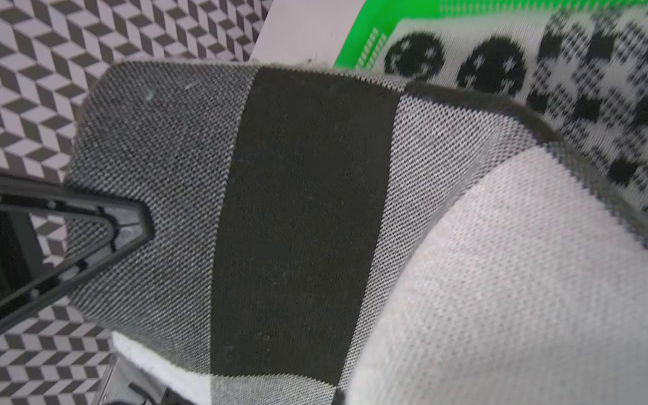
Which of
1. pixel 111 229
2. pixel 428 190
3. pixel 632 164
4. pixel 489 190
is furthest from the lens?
pixel 632 164

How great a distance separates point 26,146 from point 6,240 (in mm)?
518

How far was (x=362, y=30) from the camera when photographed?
38.9cm

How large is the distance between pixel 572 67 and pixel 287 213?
0.236 meters

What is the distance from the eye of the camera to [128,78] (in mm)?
184

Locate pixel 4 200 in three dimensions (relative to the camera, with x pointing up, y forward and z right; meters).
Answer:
(0.000, 0.143, -0.129)

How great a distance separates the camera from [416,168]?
0.145 m

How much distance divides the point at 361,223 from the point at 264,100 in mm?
76

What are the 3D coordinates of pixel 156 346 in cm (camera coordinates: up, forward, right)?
(-7.7, 18.8, -9.4)

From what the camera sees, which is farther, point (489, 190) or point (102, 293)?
point (102, 293)

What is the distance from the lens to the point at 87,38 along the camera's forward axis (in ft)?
1.877

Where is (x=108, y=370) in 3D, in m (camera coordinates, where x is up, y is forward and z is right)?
(-0.313, 0.662, -0.425)

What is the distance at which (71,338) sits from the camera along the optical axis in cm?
60.2

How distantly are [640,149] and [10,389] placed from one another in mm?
857

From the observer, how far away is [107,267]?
17.4 cm

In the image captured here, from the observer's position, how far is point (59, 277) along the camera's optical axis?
156 mm

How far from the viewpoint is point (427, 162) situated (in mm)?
142

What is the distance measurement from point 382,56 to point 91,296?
1.138 ft

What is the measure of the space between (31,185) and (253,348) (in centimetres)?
12.2

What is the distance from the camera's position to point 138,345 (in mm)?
197

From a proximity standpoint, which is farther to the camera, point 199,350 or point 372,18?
point 372,18

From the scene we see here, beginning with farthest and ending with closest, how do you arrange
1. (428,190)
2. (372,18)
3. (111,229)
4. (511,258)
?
1. (372,18)
2. (111,229)
3. (428,190)
4. (511,258)

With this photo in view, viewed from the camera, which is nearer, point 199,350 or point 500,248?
point 500,248
